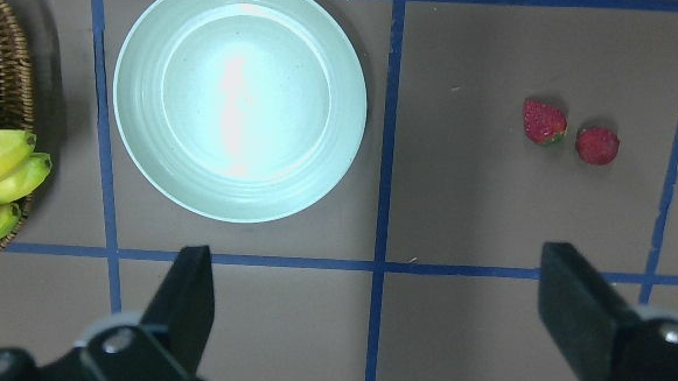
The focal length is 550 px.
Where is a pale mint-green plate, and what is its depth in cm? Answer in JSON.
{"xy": [239, 85], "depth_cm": 43.4}
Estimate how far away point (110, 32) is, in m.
0.43
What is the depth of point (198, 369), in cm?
51.4
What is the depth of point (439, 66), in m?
0.43
